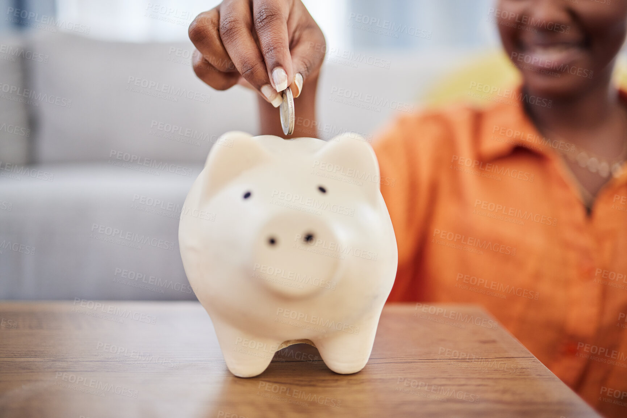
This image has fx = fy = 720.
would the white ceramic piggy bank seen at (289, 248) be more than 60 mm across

Yes

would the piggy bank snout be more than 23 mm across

Yes

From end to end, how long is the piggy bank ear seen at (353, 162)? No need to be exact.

My estimate is 36 mm.

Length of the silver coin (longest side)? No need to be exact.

25 mm, roughly.

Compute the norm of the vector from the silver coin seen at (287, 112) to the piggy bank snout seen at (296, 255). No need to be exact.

Close to 87 mm.

